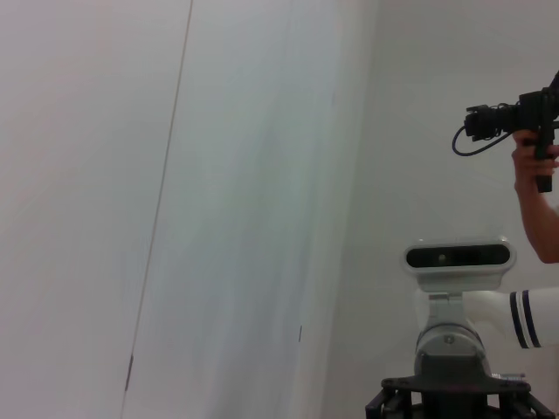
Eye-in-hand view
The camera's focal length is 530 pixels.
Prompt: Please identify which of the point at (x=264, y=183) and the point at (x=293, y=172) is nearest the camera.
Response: The point at (x=264, y=183)

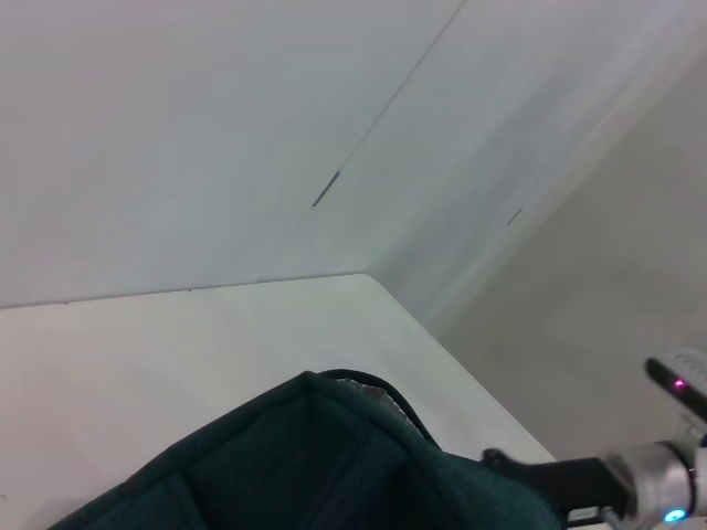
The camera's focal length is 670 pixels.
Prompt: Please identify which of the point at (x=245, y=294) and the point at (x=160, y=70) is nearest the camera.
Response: The point at (x=160, y=70)

